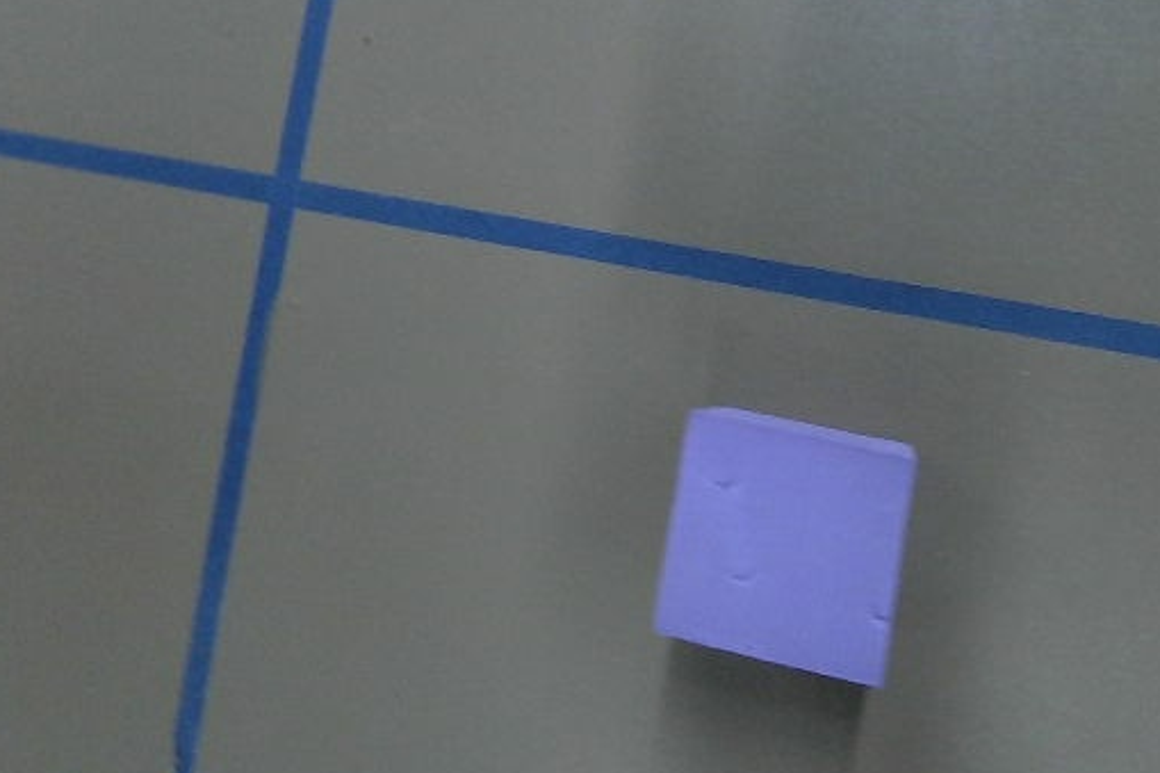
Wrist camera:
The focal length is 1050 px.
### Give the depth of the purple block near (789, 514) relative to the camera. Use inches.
10.9 in.

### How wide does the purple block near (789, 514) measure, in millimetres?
61 mm.

